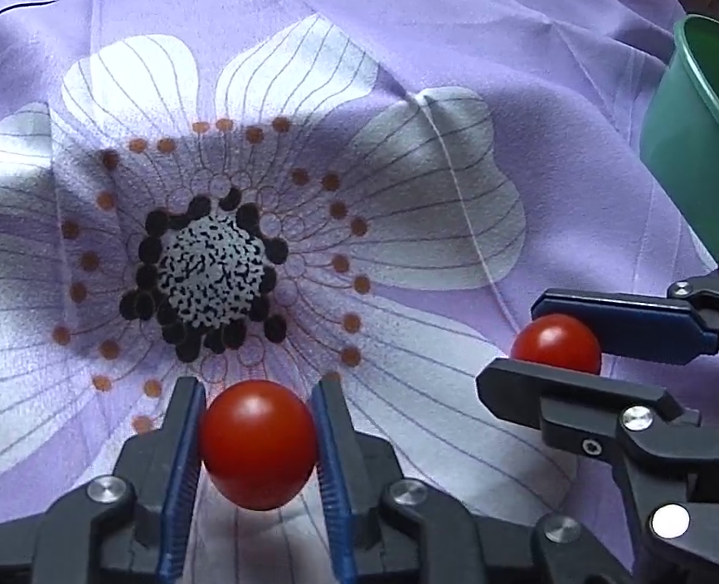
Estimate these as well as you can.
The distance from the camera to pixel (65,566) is 54mm.
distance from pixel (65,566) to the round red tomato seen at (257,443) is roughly 48mm
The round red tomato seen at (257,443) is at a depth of 98mm.
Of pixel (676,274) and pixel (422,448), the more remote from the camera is pixel (676,274).
